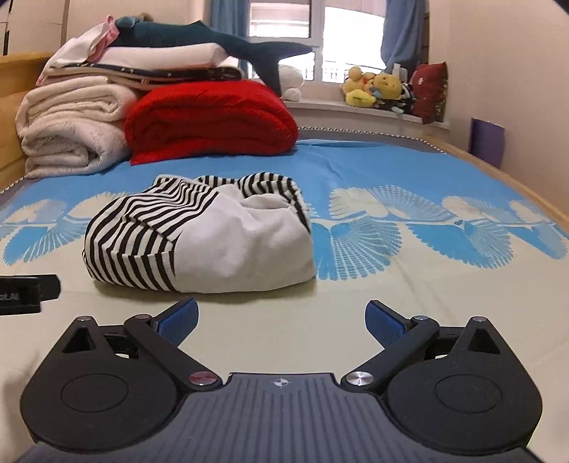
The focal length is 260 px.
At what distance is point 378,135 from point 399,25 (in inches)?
43.53

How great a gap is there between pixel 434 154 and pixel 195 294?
46.68 inches

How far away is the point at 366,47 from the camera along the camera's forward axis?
68.64 inches

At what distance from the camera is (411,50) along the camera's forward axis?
1454mm

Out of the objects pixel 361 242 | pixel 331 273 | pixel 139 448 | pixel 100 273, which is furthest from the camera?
pixel 361 242

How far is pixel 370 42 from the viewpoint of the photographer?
1.708 meters

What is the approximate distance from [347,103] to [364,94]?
0.127 metres

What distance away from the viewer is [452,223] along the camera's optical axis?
48.9cm

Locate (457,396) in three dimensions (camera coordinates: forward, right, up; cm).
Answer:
(4.3, 4.0, -3.6)

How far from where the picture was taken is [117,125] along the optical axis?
769mm

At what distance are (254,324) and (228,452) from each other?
25.3 cm

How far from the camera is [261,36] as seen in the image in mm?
1676

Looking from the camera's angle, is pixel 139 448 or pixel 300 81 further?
pixel 300 81

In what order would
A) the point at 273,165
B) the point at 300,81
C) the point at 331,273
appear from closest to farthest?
the point at 331,273 < the point at 273,165 < the point at 300,81

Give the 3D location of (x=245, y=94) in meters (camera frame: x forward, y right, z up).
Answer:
(0.741, -0.117, 0.449)

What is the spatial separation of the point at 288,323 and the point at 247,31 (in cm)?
205.6

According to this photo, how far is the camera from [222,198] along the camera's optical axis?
366 millimetres

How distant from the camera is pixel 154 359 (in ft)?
0.207

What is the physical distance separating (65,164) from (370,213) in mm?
1048

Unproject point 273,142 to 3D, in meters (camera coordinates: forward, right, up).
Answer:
(0.839, -0.031, 0.316)

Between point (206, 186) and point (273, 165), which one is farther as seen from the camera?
point (273, 165)

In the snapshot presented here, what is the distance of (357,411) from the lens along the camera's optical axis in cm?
4.5

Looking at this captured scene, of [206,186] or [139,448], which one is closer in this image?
[139,448]
